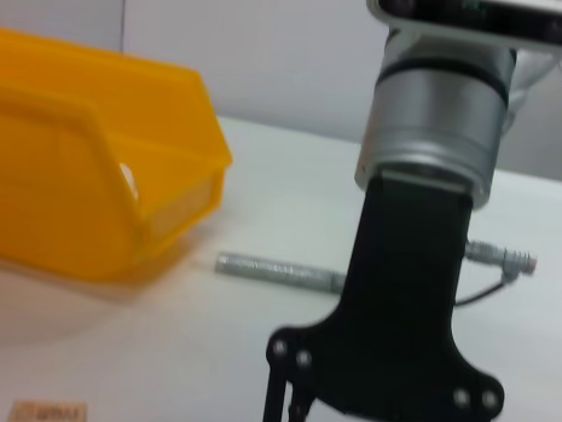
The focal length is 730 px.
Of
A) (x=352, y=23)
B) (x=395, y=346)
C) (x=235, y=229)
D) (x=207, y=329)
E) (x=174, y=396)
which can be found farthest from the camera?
(x=352, y=23)

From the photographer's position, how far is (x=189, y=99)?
1.744 ft

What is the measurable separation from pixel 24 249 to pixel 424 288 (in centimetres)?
29.3

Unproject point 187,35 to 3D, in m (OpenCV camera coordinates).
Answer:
(-0.112, -0.212, 0.894)

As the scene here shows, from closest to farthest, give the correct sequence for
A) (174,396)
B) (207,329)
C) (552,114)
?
(174,396) → (207,329) → (552,114)

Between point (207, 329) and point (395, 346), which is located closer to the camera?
point (395, 346)

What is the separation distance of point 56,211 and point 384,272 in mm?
249

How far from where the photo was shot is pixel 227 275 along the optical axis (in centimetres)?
49.9

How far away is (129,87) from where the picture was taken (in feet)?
1.778

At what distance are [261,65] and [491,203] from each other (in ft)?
1.088

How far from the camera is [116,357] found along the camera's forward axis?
0.392 metres

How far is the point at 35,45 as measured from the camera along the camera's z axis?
55.8 cm

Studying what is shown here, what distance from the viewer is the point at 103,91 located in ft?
1.800

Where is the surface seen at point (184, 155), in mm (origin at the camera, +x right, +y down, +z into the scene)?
(-71, -41, 542)

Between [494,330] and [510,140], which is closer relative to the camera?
[494,330]

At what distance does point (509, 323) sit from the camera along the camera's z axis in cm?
49.5

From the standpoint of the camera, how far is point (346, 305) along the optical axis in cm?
26.1

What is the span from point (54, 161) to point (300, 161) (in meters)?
0.367

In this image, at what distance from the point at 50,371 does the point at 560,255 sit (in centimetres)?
42.9

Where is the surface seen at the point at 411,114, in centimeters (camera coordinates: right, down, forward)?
(4.8, -3.6, 27.3)

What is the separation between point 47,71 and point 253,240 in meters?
0.199

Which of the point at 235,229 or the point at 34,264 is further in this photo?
the point at 235,229

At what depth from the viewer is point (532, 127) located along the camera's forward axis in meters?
2.310
